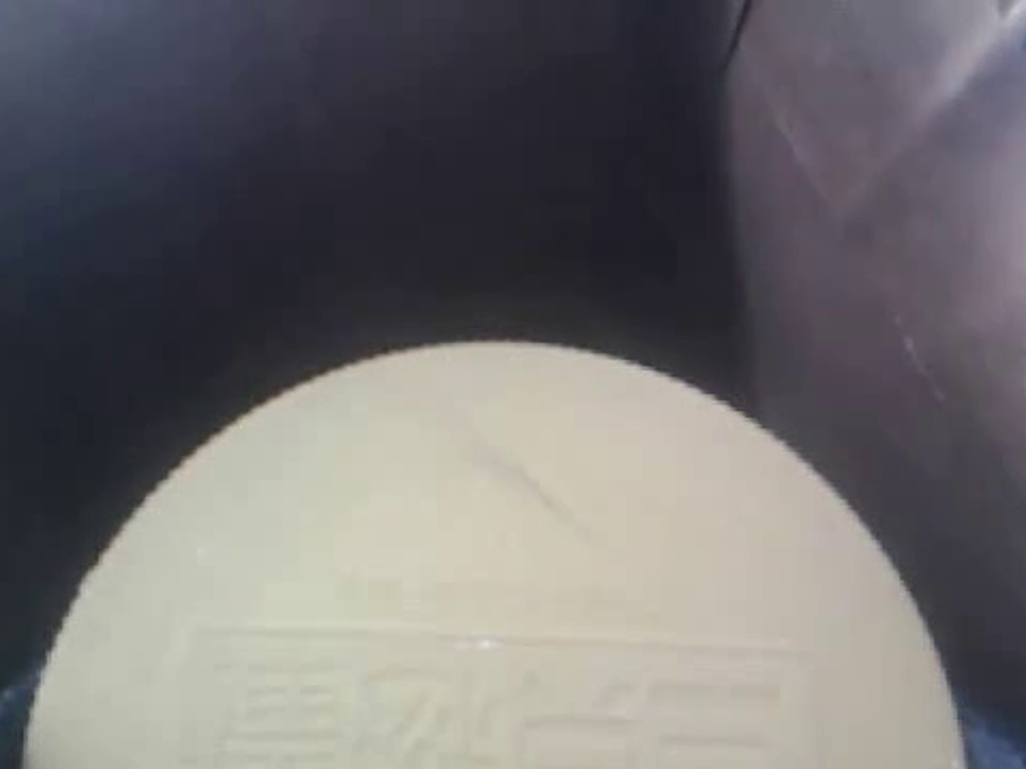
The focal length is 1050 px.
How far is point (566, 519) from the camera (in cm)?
8.4
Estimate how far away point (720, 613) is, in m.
0.081
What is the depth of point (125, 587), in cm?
8.1
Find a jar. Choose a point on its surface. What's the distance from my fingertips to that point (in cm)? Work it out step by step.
Where the fingertips would meet: at (497, 747), depth ≈ 12.0 cm
Jar: at (495, 707), depth ≈ 7.7 cm
Forward = object depth - fingertip depth = 7.7 - 12.0 = -4.3 cm
Right of the fingertips ≈ 0.0 cm
Down from the fingertips ≈ -1.4 cm
Total distance = √(forward² + right² + down²) = √((-4.3)² + 0.0² + (-1.4)²) = 4.5 cm
